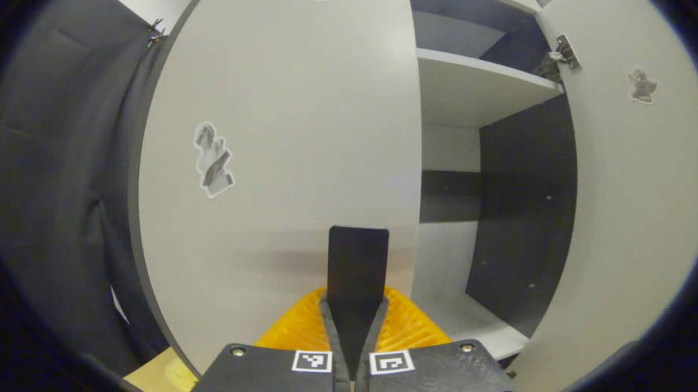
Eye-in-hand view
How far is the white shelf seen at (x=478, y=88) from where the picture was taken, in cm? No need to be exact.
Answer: Close to 26 cm.
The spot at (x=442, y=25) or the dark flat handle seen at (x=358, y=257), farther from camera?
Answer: The spot at (x=442, y=25) is the farther one.
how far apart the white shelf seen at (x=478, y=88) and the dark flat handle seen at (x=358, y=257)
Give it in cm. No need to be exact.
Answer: That's roughly 28 cm.
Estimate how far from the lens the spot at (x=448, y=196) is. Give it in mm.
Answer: About 461 mm from the camera.
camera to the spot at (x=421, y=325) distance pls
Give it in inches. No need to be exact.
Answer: Somewhere near 4 in.
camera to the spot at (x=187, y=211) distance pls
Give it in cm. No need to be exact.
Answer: Roughly 19 cm from the viewpoint.
